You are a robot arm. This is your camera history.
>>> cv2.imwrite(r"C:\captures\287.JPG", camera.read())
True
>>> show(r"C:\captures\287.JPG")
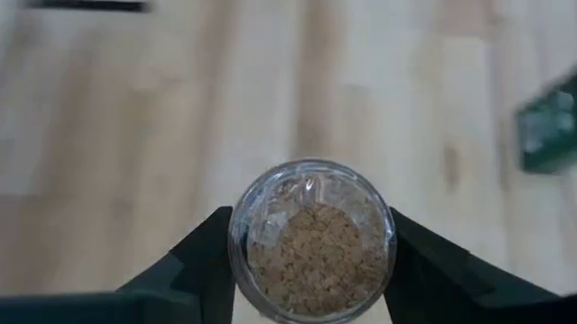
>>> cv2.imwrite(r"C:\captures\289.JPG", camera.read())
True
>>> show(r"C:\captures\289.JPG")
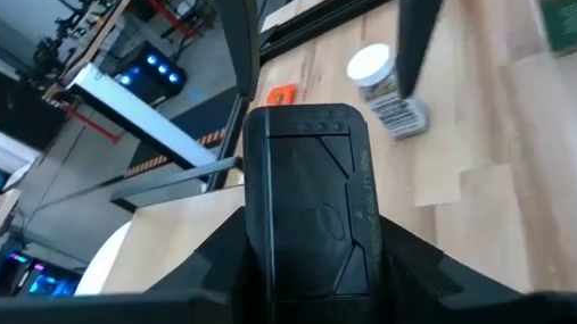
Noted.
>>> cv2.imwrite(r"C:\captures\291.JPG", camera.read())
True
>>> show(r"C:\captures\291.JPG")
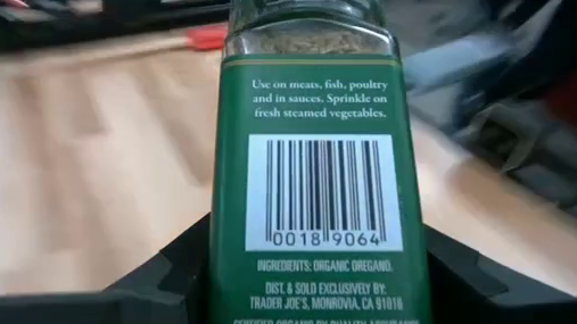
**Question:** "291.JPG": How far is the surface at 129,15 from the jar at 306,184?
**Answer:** 21 in

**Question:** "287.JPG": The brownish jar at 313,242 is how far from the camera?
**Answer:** 3 in

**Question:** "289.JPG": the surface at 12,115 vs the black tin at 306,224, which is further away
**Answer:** the surface at 12,115

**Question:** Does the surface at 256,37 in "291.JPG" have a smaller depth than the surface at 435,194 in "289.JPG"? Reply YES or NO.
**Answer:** YES

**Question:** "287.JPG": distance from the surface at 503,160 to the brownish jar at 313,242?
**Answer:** 12 in

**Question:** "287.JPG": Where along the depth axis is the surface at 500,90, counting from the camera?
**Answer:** 13 in

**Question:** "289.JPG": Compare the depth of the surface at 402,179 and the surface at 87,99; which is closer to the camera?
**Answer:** the surface at 402,179

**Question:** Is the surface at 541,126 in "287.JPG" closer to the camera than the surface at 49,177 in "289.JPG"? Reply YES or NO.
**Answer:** YES

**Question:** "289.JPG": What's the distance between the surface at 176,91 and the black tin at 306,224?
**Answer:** 138 in

